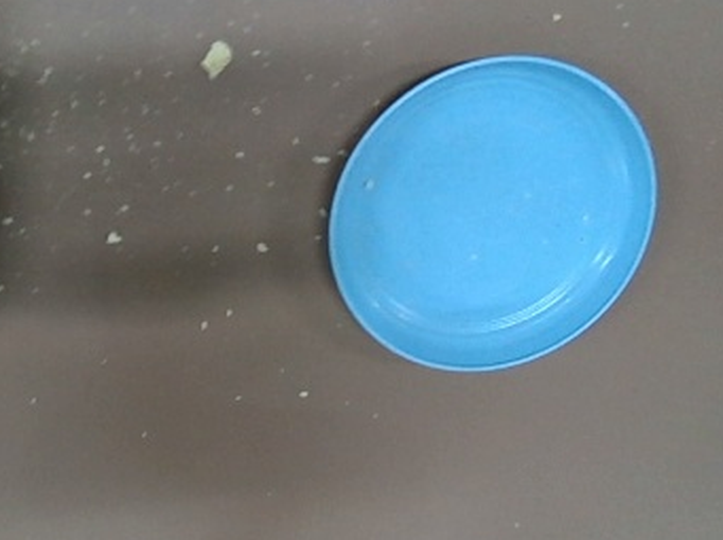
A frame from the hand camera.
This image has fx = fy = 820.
If the blue plate at pixel (497, 212) must end up exactly halfway across the photo, which way does it travel, left or right?
Answer:
Left.
If I pad the canvas so the blue plate at pixel (497, 212) ends up centred, which side needs no padding, left or right?
Answer:
Left.
